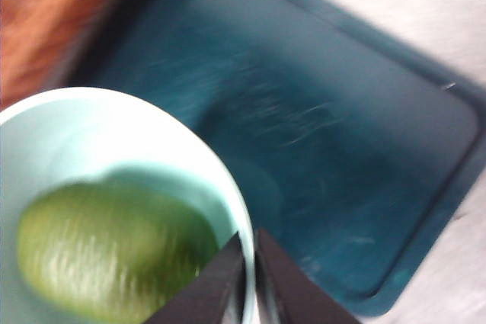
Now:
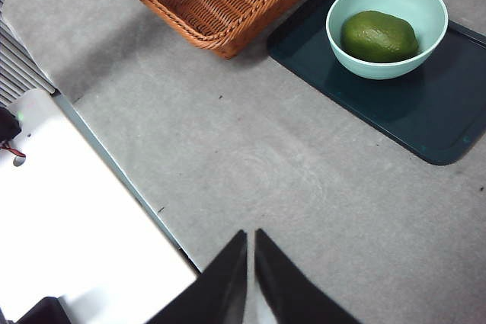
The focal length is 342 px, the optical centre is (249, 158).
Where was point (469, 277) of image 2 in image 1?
out of view
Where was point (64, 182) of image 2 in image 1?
out of view
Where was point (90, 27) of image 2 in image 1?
out of view
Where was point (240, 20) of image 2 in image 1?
out of view
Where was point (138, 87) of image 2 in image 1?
out of view
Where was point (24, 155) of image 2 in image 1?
out of view
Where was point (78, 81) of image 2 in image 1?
out of view
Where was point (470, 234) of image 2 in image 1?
out of view
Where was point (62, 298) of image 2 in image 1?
out of view
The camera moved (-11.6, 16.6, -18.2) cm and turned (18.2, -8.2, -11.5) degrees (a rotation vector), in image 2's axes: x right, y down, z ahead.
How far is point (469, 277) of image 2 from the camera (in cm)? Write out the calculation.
Match in image 1: out of view, so can't triangulate
Estimated depth ≈ 30.1 cm
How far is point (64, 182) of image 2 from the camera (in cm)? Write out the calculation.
Match in image 1: out of view, so can't triangulate
Estimated depth ≈ 43.3 cm
